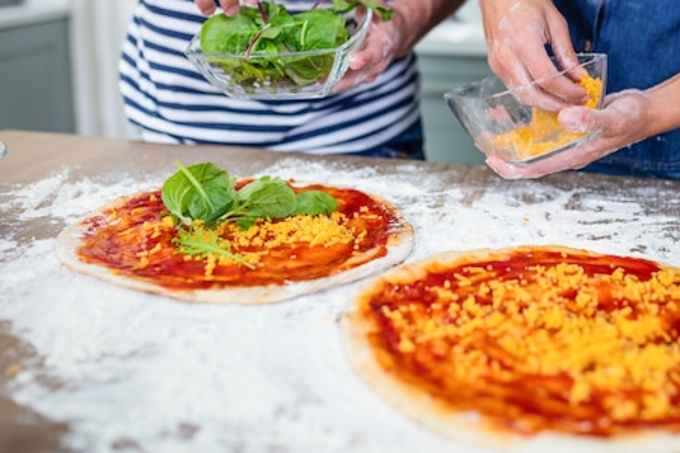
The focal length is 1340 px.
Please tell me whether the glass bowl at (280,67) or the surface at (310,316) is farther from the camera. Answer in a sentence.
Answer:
From the camera's viewpoint, the farther of the glass bowl at (280,67) and the surface at (310,316) is the glass bowl at (280,67).
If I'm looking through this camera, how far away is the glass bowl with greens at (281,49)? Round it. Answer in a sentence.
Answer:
Relative to the camera, the glass bowl with greens at (281,49) sits at a depth of 119 cm.
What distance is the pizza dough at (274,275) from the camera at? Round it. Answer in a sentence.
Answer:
From the lens, the pizza dough at (274,275) is about 105 cm away.
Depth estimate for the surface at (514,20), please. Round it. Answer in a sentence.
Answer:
The z-distance from the camera to the surface at (514,20) is 119 cm.
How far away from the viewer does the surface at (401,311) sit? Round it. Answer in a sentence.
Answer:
Seen from the camera, the surface at (401,311) lies at a depth of 99 cm.
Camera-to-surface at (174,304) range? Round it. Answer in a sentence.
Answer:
From where the picture was taken, the surface at (174,304) is about 101 cm away.
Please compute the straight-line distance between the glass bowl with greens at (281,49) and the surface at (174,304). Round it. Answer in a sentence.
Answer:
The distance separating the glass bowl with greens at (281,49) and the surface at (174,304) is roughly 28 cm.
